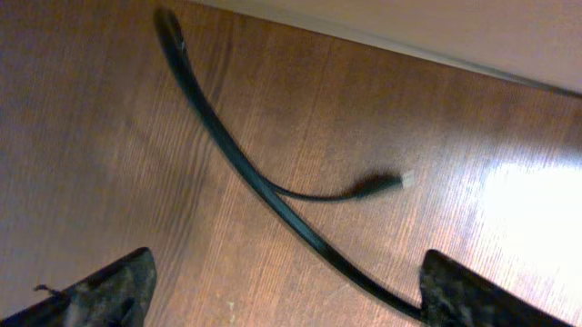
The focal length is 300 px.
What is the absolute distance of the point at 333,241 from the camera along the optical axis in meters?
0.268

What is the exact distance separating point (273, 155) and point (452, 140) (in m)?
0.157

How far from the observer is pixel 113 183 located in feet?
0.959

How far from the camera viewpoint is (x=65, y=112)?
0.296 metres

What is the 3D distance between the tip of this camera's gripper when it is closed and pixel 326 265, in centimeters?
18.8

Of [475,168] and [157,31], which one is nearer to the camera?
[475,168]

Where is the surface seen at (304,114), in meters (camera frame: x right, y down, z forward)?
(0.014, -0.043, 0.267)

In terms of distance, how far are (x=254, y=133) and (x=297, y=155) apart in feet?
0.149

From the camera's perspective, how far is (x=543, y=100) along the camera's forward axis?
243 millimetres

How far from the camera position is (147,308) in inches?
3.62

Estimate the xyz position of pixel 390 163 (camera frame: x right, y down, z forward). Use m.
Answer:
(0.090, 0.001, 0.259)

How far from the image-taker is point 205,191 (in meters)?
0.281

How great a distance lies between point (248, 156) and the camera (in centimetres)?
27.4

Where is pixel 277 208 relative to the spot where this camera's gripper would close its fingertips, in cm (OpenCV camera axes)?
(-1.0, 0.8, 17.7)

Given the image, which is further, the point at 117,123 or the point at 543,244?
the point at 117,123

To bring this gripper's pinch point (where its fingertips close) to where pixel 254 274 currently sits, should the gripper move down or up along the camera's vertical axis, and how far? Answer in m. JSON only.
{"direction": "down", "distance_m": 0.072}

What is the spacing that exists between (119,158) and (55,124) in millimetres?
78

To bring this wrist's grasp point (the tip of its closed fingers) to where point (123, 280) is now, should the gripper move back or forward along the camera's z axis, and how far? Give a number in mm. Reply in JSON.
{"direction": "back", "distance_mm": 18}

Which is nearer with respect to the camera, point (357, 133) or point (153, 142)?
point (357, 133)

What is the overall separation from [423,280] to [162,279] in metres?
0.270

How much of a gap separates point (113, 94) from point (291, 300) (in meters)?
0.263

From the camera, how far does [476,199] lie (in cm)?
25.2

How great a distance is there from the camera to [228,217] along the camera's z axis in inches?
10.99

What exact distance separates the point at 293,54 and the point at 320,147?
3.43 inches

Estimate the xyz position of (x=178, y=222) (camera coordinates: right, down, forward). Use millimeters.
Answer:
(-107, 59, 285)
